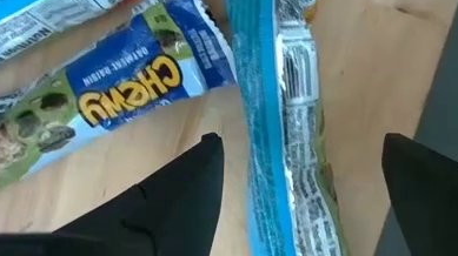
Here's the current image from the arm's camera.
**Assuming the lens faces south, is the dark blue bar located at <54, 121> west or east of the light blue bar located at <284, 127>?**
East

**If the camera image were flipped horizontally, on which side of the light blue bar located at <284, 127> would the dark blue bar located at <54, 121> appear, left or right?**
Right

